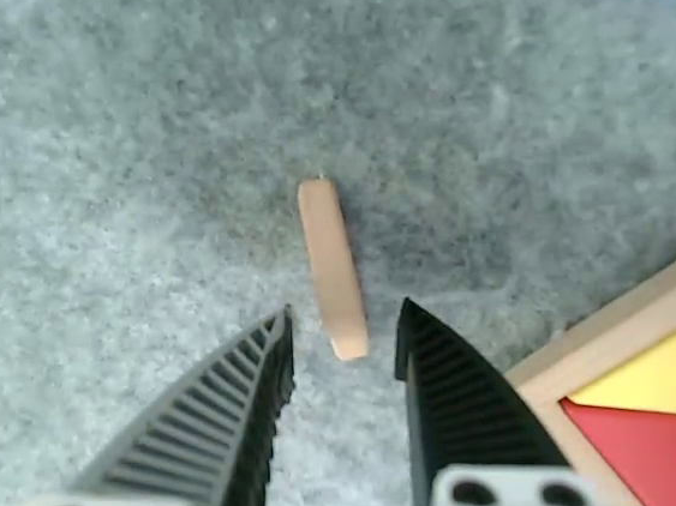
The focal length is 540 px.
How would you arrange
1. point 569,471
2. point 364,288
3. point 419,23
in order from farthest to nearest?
point 364,288, point 419,23, point 569,471

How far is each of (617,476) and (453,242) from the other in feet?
0.247

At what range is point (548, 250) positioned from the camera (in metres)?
0.119

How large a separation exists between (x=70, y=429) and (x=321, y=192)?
0.099 m

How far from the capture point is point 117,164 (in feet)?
0.379

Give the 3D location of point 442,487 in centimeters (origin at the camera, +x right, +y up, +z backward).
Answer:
(1.4, -3.2, -7.3)

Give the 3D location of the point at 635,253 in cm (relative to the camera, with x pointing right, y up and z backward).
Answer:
(6.5, 0.0, -11.8)

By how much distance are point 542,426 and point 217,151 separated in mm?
80

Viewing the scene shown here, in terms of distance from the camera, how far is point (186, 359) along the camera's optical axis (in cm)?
13.6

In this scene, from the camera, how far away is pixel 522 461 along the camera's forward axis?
0.080m

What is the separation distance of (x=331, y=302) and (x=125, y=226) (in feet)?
0.162

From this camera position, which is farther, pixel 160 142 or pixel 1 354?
pixel 1 354

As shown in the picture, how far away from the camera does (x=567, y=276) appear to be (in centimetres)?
12.1

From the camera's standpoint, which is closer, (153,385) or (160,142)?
(160,142)

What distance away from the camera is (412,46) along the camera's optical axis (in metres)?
0.103

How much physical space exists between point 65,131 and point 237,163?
3.5 centimetres

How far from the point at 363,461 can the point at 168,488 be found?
7.8 centimetres

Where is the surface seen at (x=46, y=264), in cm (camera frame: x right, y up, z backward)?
(-6.7, -0.3, -12.6)

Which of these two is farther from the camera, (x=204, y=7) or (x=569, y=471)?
(x=204, y=7)

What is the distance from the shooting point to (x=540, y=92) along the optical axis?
10.5 cm

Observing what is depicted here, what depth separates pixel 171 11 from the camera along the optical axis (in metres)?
0.103

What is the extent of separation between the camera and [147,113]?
4.35 inches

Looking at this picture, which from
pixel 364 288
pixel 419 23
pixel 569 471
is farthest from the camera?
pixel 364 288
